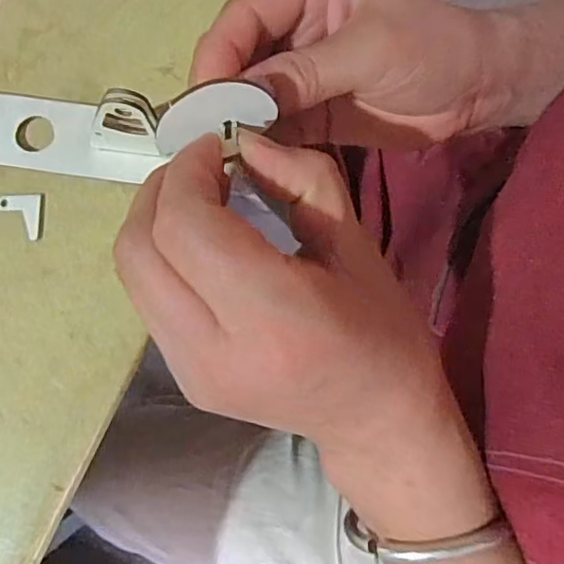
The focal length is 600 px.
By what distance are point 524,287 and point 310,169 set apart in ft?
0.370

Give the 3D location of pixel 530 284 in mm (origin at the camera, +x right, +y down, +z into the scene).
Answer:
(103, -1, 250)

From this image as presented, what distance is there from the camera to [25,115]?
0.358 metres

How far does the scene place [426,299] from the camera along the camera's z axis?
47.3cm

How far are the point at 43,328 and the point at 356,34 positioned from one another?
0.782 ft

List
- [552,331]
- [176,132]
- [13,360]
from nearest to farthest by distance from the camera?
[176,132] → [552,331] → [13,360]

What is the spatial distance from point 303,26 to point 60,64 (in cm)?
19.9

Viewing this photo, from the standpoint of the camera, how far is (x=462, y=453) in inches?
9.09

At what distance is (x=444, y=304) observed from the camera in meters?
0.402

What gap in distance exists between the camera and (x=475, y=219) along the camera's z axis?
1.324 feet

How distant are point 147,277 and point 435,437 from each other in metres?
0.118

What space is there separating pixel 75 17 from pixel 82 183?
11.5cm

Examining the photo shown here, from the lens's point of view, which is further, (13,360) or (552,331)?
(13,360)

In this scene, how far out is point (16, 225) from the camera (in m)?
0.353

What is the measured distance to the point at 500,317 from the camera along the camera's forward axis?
26.0 cm

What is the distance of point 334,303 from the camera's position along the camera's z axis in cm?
17.8

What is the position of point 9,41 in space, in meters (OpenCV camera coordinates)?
(-0.177, -0.157, 0.369)

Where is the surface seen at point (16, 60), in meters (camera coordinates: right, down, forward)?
(-0.170, -0.143, 0.367)

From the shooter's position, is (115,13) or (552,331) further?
(115,13)

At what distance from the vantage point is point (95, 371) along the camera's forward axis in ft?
1.122

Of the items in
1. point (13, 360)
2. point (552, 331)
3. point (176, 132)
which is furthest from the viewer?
point (13, 360)

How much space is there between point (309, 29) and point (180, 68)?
0.147m
